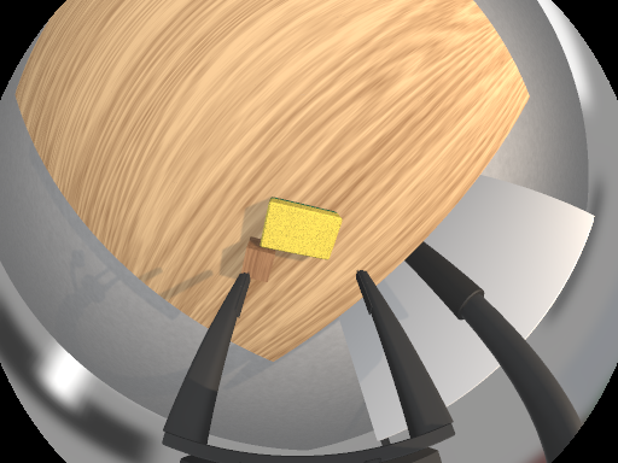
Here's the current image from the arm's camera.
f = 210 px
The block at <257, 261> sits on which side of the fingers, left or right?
Left.
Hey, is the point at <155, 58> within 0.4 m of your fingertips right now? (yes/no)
Yes.
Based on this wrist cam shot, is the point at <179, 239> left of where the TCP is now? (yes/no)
Yes.
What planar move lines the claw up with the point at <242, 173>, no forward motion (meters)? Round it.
Left by 0.07 m; up by 0.06 m.
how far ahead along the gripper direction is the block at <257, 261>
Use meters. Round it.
0.09 m.
